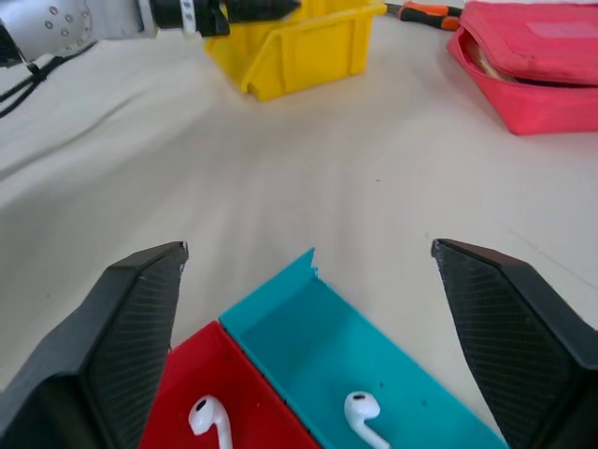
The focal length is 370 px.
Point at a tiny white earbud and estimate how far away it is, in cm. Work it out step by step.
Location: (208, 412)
Edge pixels: (190, 426), (228, 420)
Apparent size = √((228 - 190)² + (426 - 420)²) = 38 px
Physical size ≈ 1.8 cm
Depth = focal length · physical size / apparent size = 370 · 1.8 / 38 = 17.5 cm
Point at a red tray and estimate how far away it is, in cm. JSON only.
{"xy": [254, 427], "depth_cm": 18.7}
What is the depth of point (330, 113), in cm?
41.4
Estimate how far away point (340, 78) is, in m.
0.454
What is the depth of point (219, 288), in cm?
25.6
